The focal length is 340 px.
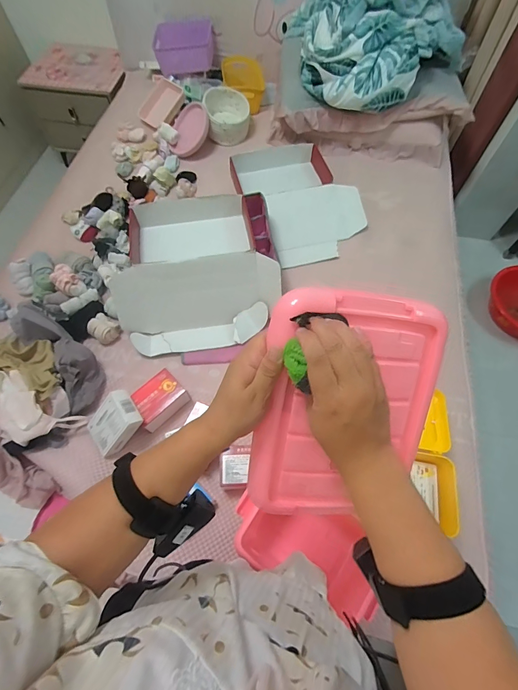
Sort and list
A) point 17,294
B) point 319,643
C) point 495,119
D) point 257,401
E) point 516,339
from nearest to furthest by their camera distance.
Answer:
point 257,401, point 319,643, point 17,294, point 495,119, point 516,339

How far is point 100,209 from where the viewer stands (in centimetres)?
119.5

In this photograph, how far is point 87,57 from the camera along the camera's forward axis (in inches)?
76.79

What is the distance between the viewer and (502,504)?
1.497m

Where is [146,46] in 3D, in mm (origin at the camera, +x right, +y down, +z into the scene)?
(-549, -1459, 1667)

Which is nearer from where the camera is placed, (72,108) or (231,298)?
(231,298)

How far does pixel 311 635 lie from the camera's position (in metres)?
0.356

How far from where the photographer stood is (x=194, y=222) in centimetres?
110.2

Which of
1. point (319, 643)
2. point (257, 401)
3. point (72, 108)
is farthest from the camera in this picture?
point (72, 108)

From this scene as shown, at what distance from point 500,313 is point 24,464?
1.951m

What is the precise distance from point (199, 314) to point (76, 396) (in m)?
0.393

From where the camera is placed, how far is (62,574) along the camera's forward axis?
0.278m

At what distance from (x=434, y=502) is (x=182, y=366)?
2.362 ft

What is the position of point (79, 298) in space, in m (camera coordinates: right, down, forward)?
(-0.548, -0.142, 1.042)

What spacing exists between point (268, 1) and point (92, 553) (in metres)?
2.055

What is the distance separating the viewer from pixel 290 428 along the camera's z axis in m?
0.361

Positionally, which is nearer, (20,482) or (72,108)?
(20,482)

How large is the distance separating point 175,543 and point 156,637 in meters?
0.102

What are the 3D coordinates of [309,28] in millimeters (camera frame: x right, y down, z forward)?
(185, -1159, 1250)

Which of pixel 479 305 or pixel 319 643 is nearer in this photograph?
pixel 319 643

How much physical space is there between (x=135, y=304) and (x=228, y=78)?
1325 mm

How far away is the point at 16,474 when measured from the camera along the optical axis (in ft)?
2.740

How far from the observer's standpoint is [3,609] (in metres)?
0.238
